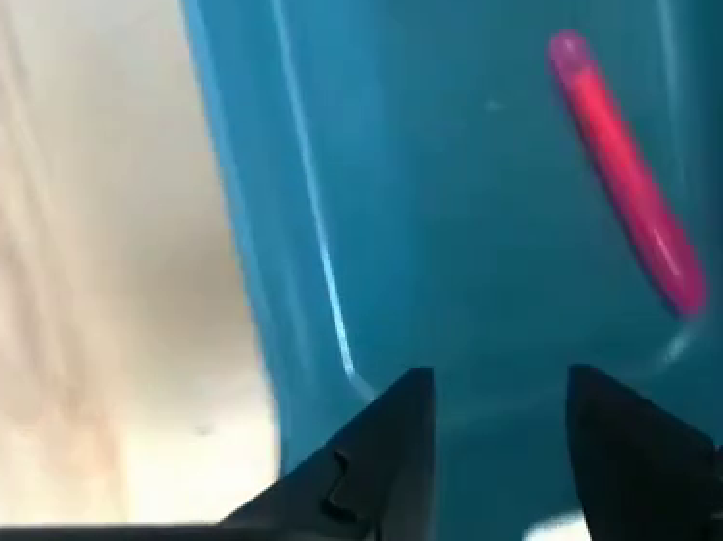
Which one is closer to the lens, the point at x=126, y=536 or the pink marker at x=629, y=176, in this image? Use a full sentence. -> In this photo, of the point at x=126, y=536 and the pink marker at x=629, y=176, the one closer to the camera is the point at x=126, y=536.
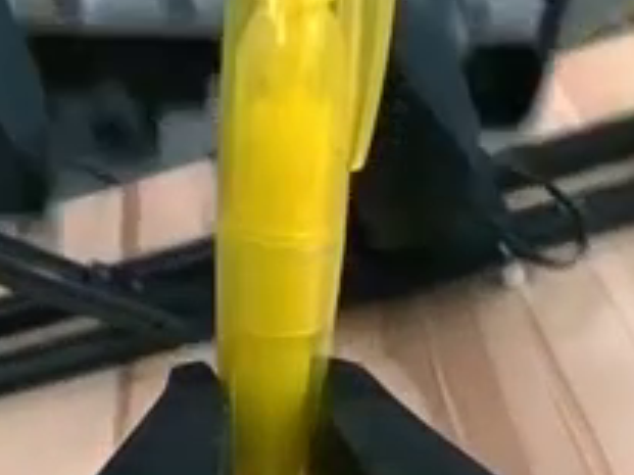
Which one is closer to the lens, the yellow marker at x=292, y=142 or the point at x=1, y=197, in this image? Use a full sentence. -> In this photo, of the yellow marker at x=292, y=142 and the point at x=1, y=197, the one closer to the camera is the yellow marker at x=292, y=142.
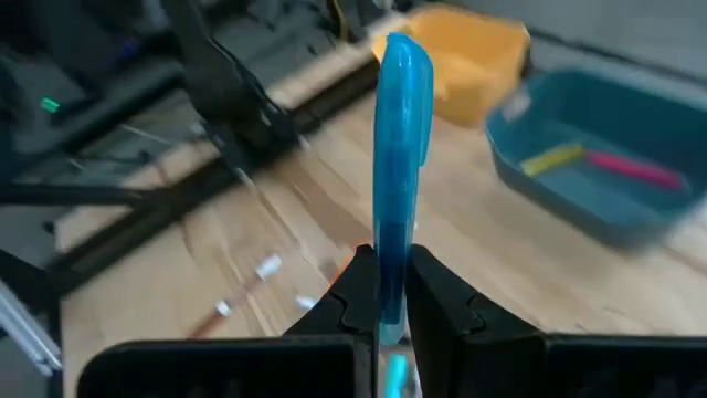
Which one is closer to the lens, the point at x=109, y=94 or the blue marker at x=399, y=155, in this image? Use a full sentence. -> In this photo, of the point at x=109, y=94 and the blue marker at x=399, y=155, the one closer to the camera is the blue marker at x=399, y=155.
